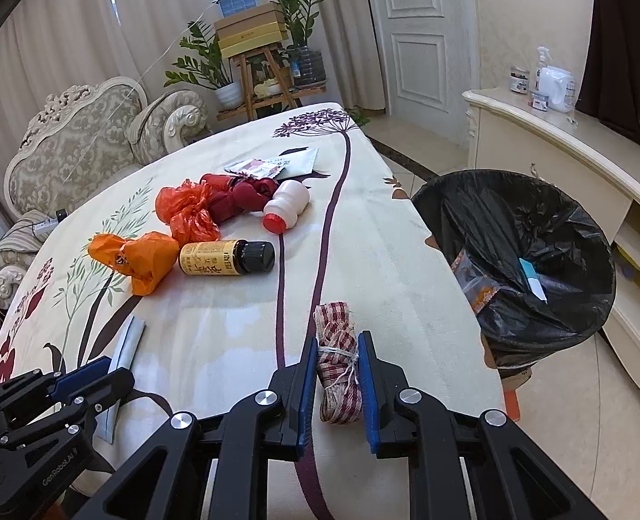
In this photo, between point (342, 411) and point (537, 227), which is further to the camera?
point (537, 227)

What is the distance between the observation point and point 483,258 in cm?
29.5

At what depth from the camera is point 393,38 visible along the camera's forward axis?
147.4 centimetres

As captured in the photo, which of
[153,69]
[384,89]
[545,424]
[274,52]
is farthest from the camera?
[384,89]

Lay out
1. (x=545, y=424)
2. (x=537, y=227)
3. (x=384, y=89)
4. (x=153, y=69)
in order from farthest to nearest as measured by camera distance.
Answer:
(x=384, y=89) → (x=153, y=69) → (x=545, y=424) → (x=537, y=227)

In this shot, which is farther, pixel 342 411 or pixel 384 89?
pixel 384 89

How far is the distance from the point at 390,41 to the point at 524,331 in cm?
213.1

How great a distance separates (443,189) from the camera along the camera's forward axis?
1.106 feet

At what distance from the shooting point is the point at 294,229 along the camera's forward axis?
203 millimetres

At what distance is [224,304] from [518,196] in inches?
15.81

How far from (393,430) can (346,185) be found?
0.642ft

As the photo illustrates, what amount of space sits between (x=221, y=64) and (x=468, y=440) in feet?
5.276

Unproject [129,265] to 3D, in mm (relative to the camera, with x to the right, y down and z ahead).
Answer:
(-142, 2, 173)

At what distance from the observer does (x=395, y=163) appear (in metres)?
1.465

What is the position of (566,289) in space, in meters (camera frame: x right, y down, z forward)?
(0.301, 0.031, 0.242)

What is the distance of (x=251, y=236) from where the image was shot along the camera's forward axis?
0.701ft

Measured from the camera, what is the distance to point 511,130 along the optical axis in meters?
0.663

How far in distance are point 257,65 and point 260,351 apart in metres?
1.504

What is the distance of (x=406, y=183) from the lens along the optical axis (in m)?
1.313

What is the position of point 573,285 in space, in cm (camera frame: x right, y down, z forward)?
(31.8, 2.7, 24.2)

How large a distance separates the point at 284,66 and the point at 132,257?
1.414 meters

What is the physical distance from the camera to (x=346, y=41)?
1608 millimetres
